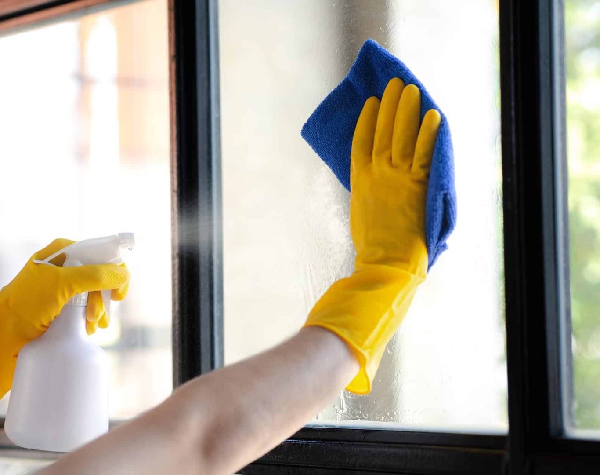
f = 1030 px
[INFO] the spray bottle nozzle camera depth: 104.6 centimetres
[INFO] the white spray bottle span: 21.5 centimetres
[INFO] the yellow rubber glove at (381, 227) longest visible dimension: 27.3 centimetres
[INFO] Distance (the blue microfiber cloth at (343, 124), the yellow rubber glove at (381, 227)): 11.7 centimetres
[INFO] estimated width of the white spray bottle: 9.0 centimetres
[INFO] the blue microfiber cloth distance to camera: 96.7 centimetres
